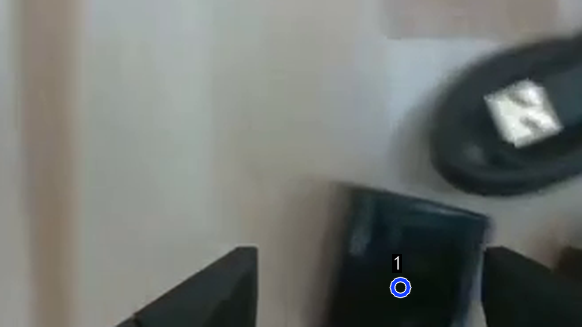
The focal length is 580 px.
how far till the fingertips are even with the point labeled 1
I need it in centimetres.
2.1 centimetres
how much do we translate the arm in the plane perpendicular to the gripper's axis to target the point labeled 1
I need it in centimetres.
right 0.8 centimetres, down 1.8 centimetres
